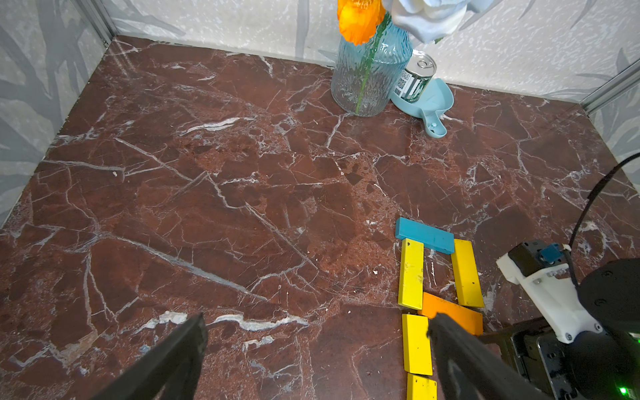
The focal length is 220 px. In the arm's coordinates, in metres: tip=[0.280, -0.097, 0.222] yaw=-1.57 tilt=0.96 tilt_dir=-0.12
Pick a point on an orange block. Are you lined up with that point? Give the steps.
Orange block: at (434, 304)
Where the gripper would land, going straight down: (290, 323)
Offset right in the picture: about 0.194 m
Offset up in the picture: about 0.022 m
Picture right, in the arm's axes = (cos(yaw), sin(yaw)) = (cos(-1.57), sin(-1.57)) = (0.001, -1.000)
Picture up, in the arm's axes = (-sin(yaw), cos(yaw)) = (1.000, 0.001)
Move = offset right * picture right + offset up * picture up = 0.194 * (0.001, -1.000) + 0.022 * (1.000, 0.001) = (0.022, -0.194) m
New position = tip + move = (0.280, -0.097) + (0.022, -0.194) = (0.302, -0.291) m
Distance to move = sqrt(0.022^2 + (-0.194)^2) = 0.195 m
Lined up (within 0.02 m)? 0.195 >= 0.02, so no
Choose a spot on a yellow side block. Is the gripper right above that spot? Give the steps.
Yellow side block: at (412, 259)
Where the gripper would land, going straight down: (290, 323)
Offset right in the picture: about 0.172 m
Offset up in the picture: about 0.079 m
Picture right, in the arm's axes = (cos(yaw), sin(yaw)) = (cos(-1.57), sin(-1.57)) = (0.001, -1.000)
Picture up, in the arm's axes = (-sin(yaw), cos(yaw)) = (1.000, 0.001)
Move = offset right * picture right + offset up * picture up = 0.172 * (0.001, -1.000) + 0.079 * (1.000, 0.001) = (0.079, -0.172) m
New position = tip + move = (0.280, -0.097) + (0.079, -0.172) = (0.359, -0.269) m
Distance to move = sqrt(0.079^2 + (-0.172)^2) = 0.189 m
Lined up (within 0.02 m)? 0.189 >= 0.02, so no
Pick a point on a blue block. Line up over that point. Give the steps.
Blue block: at (436, 239)
Where the gripper would land, going straight down: (290, 323)
Offset right in the picture: about 0.219 m
Offset up in the picture: about 0.109 m
Picture right, in the arm's axes = (cos(yaw), sin(yaw)) = (cos(-1.57), sin(-1.57)) = (0.001, -1.000)
Picture up, in the arm's axes = (-sin(yaw), cos(yaw)) = (1.000, 0.001)
Move = offset right * picture right + offset up * picture up = 0.219 * (0.001, -1.000) + 0.109 * (1.000, 0.001) = (0.109, -0.219) m
New position = tip + move = (0.280, -0.097) + (0.109, -0.219) = (0.389, -0.316) m
Distance to move = sqrt(0.109^2 + (-0.219)^2) = 0.245 m
Lined up before moving (within 0.02 m)? 0.245 >= 0.02, so no
